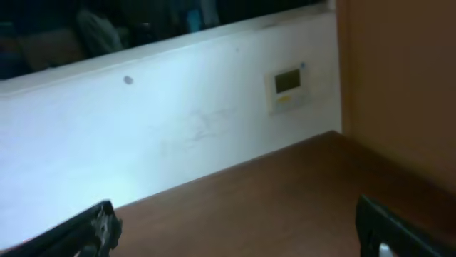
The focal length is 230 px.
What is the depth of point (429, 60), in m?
0.457
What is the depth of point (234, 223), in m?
0.523
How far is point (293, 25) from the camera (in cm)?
60.5
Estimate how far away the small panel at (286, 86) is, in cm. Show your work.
Actual span ≈ 12.3 cm
Edge pixels: (282, 70), (293, 109)
Span in the image = sqrt((293 - 282)^2 + (109 - 70)^2) = 41 px
Distance = focal length * actual span / span in the image = 230 * 12.3 / 41 = 69.0 cm
